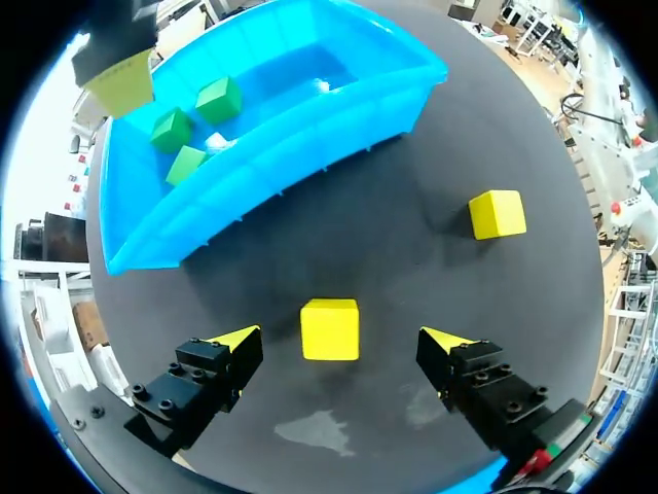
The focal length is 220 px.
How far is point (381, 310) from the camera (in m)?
0.14
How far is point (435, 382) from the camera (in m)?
0.08
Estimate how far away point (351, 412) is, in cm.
13.6
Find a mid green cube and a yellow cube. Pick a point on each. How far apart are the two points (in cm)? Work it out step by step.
Mid green cube: at (190, 159), depth: about 11.4 cm
Yellow cube: at (330, 319), depth: about 11.1 cm
Difference in the image plane: about 14.0 cm
Depth difference = 11.4 - 11.1 = 0.3 cm
Straight-line distance = sqrt(difference in the image plane^2 + depth difference^2) = sqrt(14.0^2 + 0.3^2) = 14.0 cm
